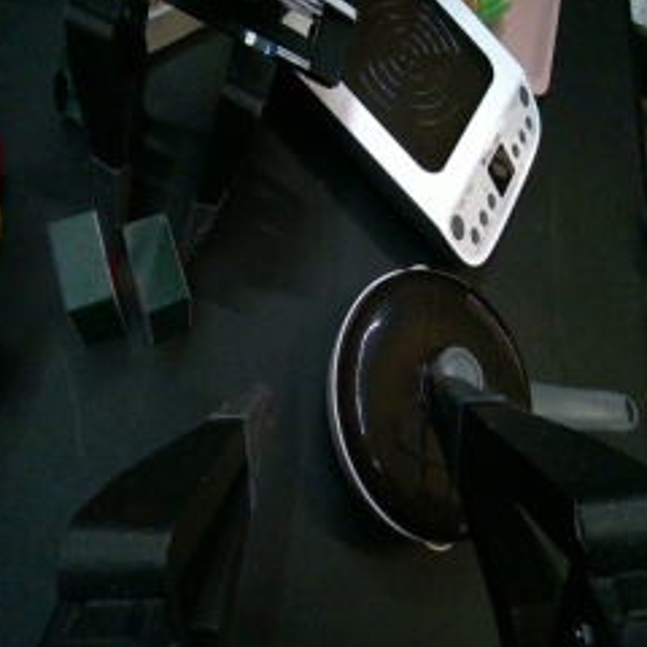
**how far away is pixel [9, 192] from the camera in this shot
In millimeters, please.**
roughly 217 millimetres

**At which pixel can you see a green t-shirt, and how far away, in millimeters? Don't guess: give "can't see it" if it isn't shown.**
can't see it

